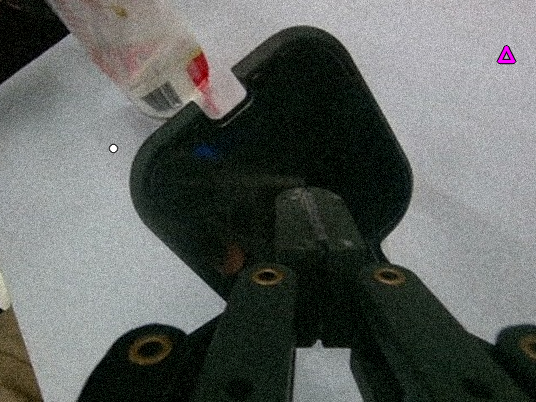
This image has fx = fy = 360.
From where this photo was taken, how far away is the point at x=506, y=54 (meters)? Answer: 0.245 m
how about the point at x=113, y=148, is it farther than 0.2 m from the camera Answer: Yes
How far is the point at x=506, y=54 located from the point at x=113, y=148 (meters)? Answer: 0.322 m
